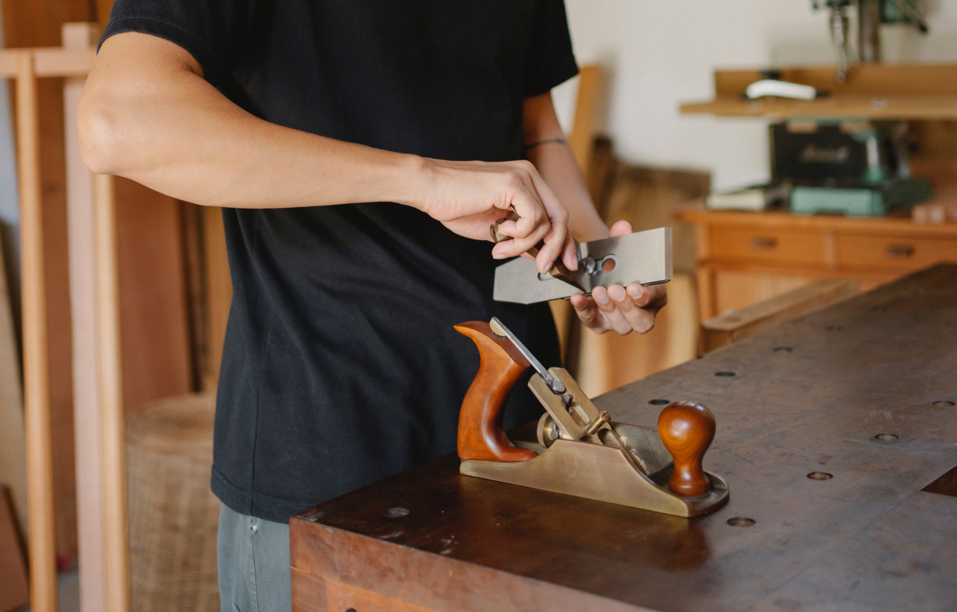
<question>What's the brass plane body at (595, 457)'s width?</question>
<answer>~69 millimetres.</answer>
<question>What would the hand plane at (581, 437) measure tip to tip?</question>
<answer>~233 millimetres.</answer>
<question>What's the depth to the green machine at (846, 166)?</question>
<answer>~2989 millimetres.</answer>
<question>How far is the brass plane body at (595, 457) from where the picture was taken?</question>
<answer>~1126 millimetres.</answer>
<question>the hand plane at (581, 437) broader than 100 millimetres
Reply YES or NO.</question>
<answer>NO.</answer>
